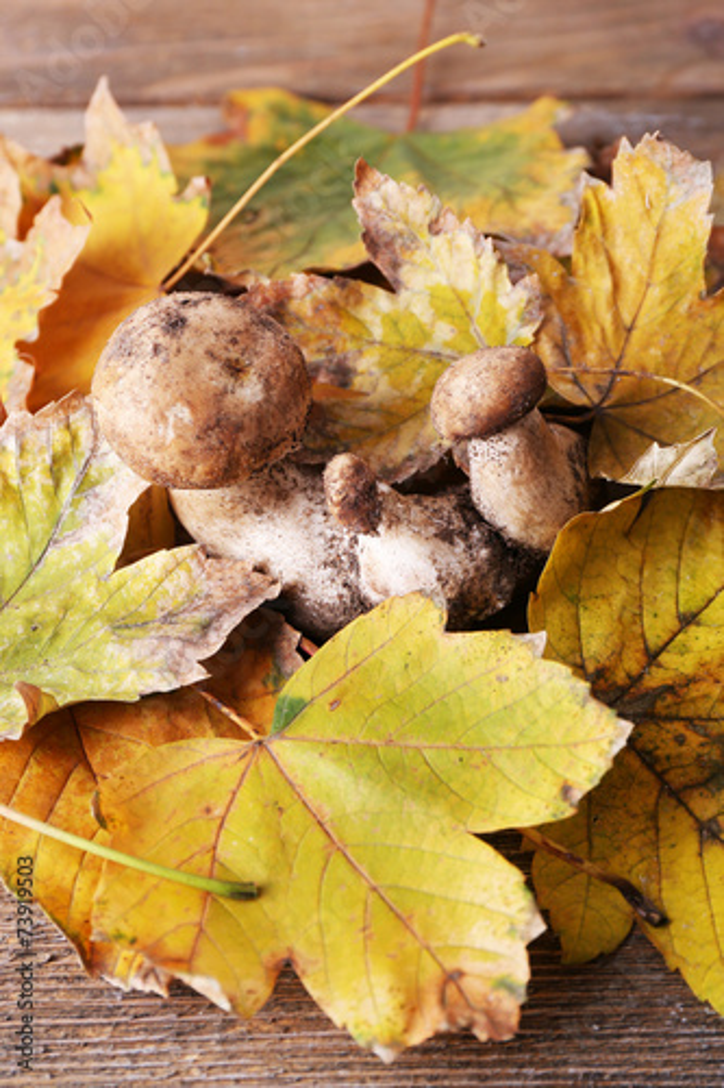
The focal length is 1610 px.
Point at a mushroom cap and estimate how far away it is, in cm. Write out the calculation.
Position in the image: (201, 390)
Endpoints: (92, 388), (309, 392)
Size in pixels = sqrt((309 - 92)^2 + (392 - 388)^2) = 217 px
Actual size ≈ 4.3 cm
Depth = focal length * actual size / size in pixels = 1610 * 4.3 / 217 = 31.9 cm
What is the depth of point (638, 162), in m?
0.35
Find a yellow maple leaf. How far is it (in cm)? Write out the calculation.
Position in the image: (111, 242)
Endpoints: (55, 399), (142, 125)
Size in pixels = sqrt((142 - 55)^2 + (399 - 125)^2) = 287 px
Actual size ≈ 7.0 cm
Depth = focal length * actual size / size in pixels = 1610 * 7.0 / 287 = 39.3 cm
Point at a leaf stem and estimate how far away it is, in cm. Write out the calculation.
Position in the image: (309, 138)
Endpoints: (164, 281), (468, 33)
Size in pixels = sqrt((468 - 164)^2 + (281 - 33)^2) = 392 px
Actual size ≈ 9.0 cm
Depth = focal length * actual size / size in pixels = 1610 * 9.0 / 392 = 37.0 cm
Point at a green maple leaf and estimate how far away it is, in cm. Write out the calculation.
Position in the image: (364, 830)
Endpoints: (129, 952), (598, 703)
Size in pixels = sqrt((598 - 129)^2 + (952 - 703)^2) = 531 px
Actual size ≈ 9.8 cm
Depth = focal length * actual size / size in pixels = 1610 * 9.8 / 531 = 29.7 cm
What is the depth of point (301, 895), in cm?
29.6
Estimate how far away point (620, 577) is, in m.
0.33
